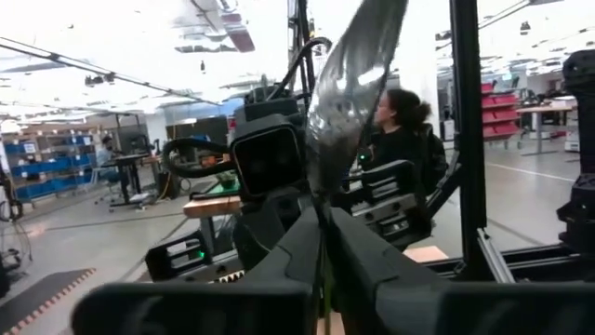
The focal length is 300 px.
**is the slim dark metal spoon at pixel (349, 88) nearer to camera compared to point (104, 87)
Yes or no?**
yes

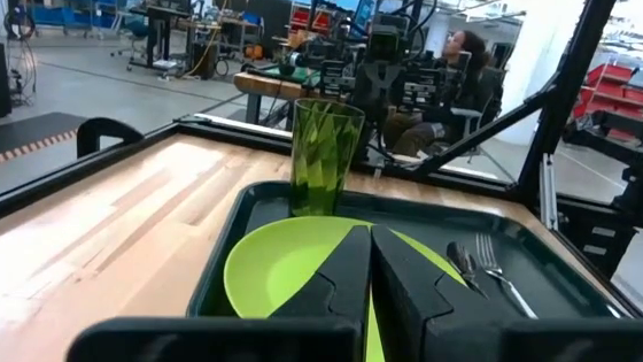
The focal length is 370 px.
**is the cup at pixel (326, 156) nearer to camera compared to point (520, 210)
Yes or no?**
yes

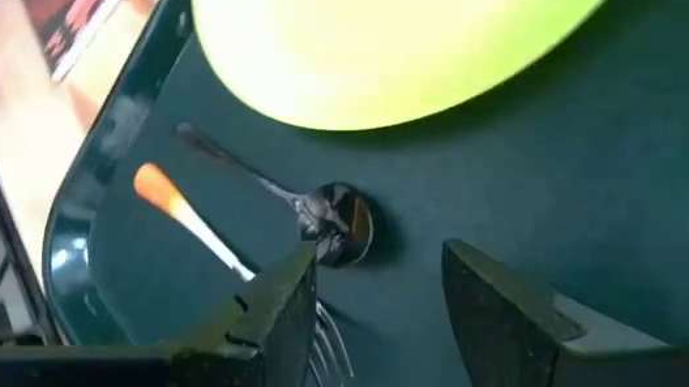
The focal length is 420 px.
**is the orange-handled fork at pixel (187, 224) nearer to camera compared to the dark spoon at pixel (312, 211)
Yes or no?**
no

